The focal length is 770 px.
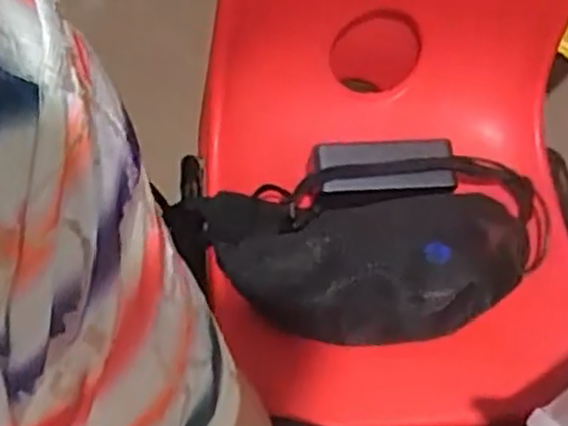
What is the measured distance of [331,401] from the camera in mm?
636

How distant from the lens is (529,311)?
26.33 inches

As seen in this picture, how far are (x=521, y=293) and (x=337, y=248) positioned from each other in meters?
0.16

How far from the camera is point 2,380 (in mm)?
233

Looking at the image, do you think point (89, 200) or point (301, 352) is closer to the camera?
point (89, 200)

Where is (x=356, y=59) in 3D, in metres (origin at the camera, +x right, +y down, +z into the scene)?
(0.066, -0.141, 0.716)

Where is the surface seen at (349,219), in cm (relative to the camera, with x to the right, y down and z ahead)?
(5.7, 0.6, 68.1)

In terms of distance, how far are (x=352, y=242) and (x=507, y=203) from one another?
163 millimetres

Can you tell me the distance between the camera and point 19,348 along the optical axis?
9.01 inches

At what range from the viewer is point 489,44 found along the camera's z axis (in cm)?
66.0

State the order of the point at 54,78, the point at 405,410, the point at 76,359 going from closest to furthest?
the point at 54,78
the point at 76,359
the point at 405,410

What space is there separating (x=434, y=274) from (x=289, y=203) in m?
0.14

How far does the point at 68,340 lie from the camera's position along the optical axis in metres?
0.24

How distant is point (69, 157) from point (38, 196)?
1.4cm

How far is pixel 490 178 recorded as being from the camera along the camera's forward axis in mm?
708

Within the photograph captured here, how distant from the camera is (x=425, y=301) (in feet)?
2.11

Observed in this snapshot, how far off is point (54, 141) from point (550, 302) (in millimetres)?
557

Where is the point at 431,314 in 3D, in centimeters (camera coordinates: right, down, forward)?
(12.3, 8.5, 64.8)

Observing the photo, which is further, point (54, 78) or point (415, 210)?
point (415, 210)

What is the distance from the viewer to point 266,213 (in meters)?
0.68

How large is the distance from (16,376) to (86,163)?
7.2 cm

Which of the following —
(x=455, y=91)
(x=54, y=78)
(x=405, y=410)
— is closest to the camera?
(x=54, y=78)

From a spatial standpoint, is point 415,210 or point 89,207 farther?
point 415,210
